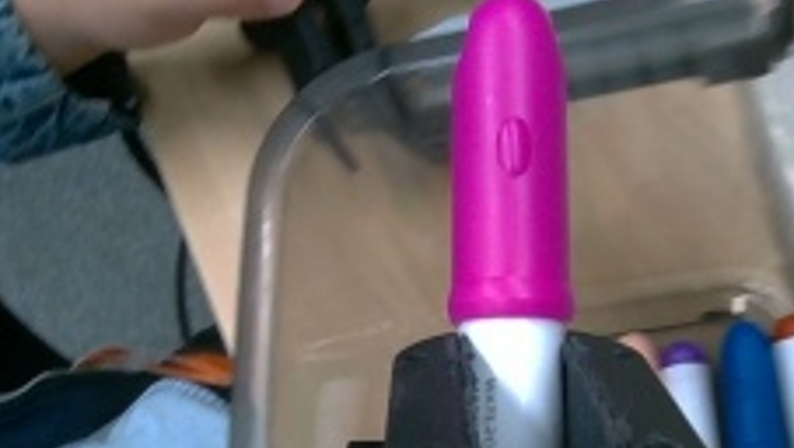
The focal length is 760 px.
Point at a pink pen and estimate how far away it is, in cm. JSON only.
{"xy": [508, 306], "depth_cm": 9.7}
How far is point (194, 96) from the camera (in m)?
0.375
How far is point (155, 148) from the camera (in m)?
0.370
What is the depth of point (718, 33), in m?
0.177
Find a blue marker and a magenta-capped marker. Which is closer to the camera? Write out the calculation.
Blue marker: at (757, 446), depth ≈ 23.5 cm
Magenta-capped marker: at (508, 166), depth ≈ 10.2 cm
Depths: 10.2 < 23.5
Answer: magenta-capped marker
